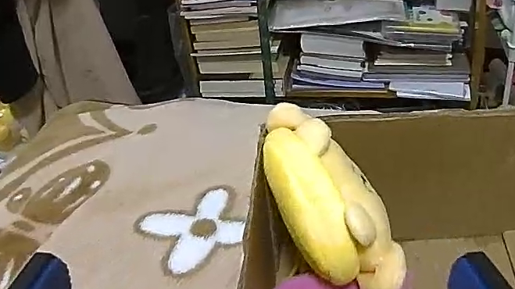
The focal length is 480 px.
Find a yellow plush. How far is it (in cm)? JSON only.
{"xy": [334, 213], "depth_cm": 20.7}
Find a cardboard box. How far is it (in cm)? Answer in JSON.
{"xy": [463, 181], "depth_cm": 29.3}
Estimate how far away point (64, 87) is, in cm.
109.5
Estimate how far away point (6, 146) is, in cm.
106.5
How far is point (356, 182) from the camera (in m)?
0.225
